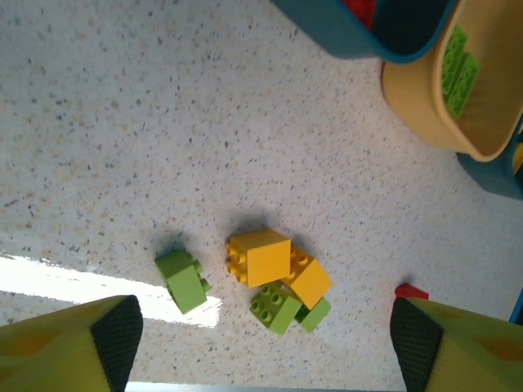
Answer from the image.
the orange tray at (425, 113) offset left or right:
right: 14 centimeters
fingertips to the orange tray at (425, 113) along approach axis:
22 centimeters
